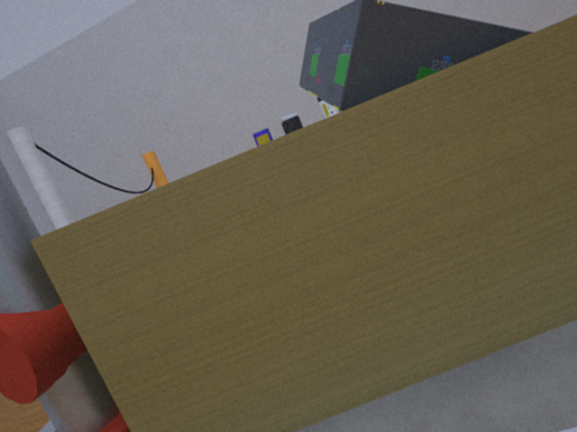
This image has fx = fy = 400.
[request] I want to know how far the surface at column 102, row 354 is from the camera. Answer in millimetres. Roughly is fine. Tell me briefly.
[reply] Approximately 237 millimetres.
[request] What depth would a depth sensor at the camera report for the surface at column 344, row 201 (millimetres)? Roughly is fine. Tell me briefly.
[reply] That's 230 millimetres.
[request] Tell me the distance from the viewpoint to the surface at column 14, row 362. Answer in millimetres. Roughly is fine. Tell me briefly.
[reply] Its depth is about 248 millimetres.
